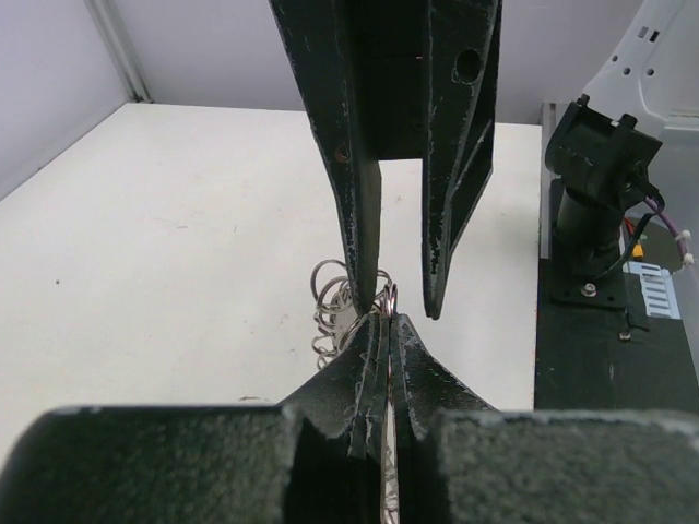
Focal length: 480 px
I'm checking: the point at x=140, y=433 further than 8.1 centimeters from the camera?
No
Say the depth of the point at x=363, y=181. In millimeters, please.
Approximately 160 millimeters
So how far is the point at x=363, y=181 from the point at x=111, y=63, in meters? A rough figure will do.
Approximately 0.81 meters
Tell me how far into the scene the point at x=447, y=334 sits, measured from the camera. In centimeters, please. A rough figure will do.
Approximately 43 centimeters
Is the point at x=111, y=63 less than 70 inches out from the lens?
Yes
